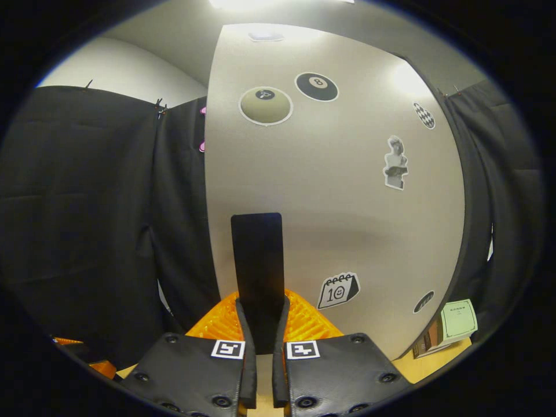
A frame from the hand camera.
point (390, 235) camera distance ... 157 millimetres
greater camera distance (the door handle seen at (257, 260), point (204, 335)) ... the door handle seen at (257, 260)
point (405, 136) z-depth ... 149 millimetres
deeper object, point (299, 185) vs point (403, 304) ... point (403, 304)
depth at point (322, 300) ... 149 millimetres
distance between point (204, 335) and the door handle seen at (257, 260) ... 60 millimetres
viewer distance to point (341, 171) ... 139 millimetres
